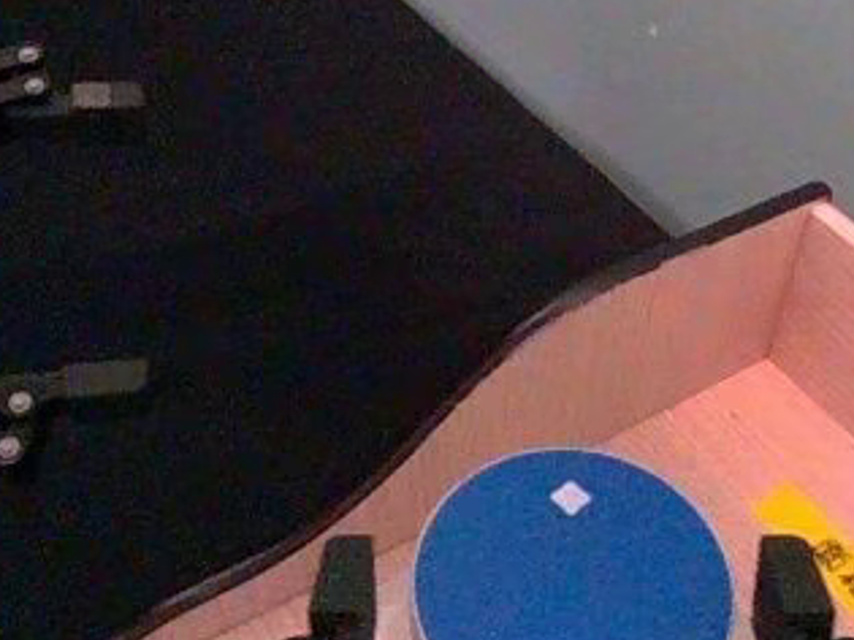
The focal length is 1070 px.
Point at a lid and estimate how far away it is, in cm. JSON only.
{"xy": [570, 592], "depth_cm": 15.4}
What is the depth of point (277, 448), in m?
0.37
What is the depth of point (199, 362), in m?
0.39
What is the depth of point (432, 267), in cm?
44.0
